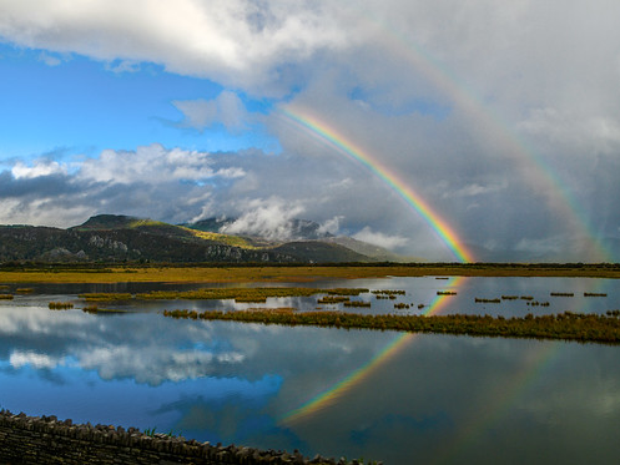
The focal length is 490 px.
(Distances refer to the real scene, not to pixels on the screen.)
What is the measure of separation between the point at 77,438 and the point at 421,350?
25145 millimetres

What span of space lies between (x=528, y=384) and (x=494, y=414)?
5521 millimetres

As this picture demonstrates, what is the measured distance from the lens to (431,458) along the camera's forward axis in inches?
642

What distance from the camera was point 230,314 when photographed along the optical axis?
49011 mm

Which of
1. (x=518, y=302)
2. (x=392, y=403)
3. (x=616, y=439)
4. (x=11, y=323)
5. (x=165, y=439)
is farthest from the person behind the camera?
(x=518, y=302)

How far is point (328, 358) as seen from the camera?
31.1 m

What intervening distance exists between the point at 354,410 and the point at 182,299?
4927cm

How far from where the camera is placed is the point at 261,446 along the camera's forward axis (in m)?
16.8

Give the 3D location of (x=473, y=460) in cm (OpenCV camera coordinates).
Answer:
(524, 735, 1608)

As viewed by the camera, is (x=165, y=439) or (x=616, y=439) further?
(x=616, y=439)

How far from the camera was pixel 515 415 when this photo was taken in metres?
20.4

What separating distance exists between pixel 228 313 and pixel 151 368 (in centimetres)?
2162

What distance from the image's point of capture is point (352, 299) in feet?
220

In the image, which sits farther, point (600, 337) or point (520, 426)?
point (600, 337)

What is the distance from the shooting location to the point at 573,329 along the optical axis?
129 feet

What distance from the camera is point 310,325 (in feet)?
145

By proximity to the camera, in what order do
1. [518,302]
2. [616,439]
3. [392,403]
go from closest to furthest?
[616,439] → [392,403] → [518,302]

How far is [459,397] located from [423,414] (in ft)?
11.0

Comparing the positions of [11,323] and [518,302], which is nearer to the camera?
[11,323]

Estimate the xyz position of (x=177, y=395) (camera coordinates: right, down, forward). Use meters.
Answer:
(-6.23, 7.71, 22.86)

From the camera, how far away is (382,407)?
2129 centimetres

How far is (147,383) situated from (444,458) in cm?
1555

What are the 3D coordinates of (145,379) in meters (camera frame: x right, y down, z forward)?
(-8.78, 7.86, 25.81)
